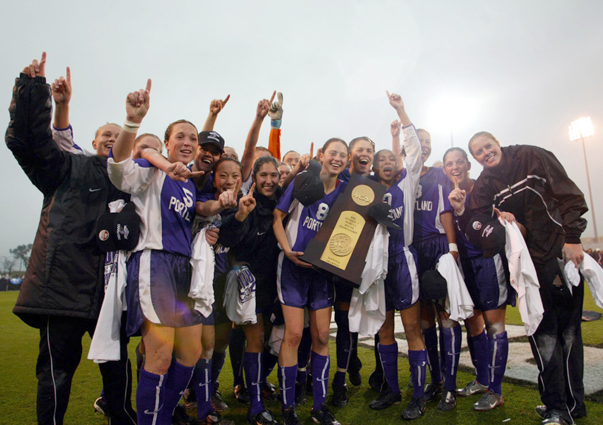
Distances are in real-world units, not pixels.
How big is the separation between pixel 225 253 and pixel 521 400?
304 centimetres

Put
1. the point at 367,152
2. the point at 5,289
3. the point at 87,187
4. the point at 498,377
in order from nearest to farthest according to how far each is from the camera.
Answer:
the point at 87,187 < the point at 498,377 < the point at 367,152 < the point at 5,289

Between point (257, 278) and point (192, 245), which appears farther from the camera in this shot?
point (257, 278)

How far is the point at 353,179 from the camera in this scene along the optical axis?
371cm

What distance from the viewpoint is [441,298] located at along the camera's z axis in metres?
3.33

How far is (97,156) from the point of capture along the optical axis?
2.88m

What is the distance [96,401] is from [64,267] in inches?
70.3

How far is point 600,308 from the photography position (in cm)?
1024

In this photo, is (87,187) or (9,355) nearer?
(87,187)

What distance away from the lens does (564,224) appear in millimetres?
3020

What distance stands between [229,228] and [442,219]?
2180 mm

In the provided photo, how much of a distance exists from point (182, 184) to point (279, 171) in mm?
1459

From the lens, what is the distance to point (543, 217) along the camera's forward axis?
3.17 metres

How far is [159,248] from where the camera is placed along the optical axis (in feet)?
8.30

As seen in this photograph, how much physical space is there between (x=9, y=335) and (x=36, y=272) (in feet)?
27.0

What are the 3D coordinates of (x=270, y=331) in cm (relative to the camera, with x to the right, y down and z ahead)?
(-34, 131, 392)

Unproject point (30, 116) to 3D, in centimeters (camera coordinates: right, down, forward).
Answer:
(-175, -62, 230)

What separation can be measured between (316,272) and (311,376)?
142 cm

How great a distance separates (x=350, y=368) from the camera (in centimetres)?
429

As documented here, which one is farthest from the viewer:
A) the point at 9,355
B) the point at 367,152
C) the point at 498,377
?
the point at 9,355

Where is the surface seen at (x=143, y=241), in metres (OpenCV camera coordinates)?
(-1.12, 0.21, 2.53)

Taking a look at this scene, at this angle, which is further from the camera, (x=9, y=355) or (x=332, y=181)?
(x=9, y=355)

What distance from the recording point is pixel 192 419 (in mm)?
3266
